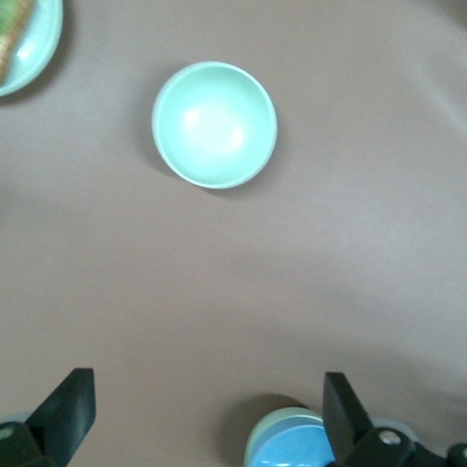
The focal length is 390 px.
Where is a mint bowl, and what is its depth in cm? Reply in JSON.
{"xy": [213, 125], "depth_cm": 47.5}
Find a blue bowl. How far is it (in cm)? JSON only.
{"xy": [293, 455], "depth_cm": 55.8}
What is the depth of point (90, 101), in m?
0.465
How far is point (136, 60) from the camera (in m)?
0.463
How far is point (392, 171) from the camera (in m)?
0.523
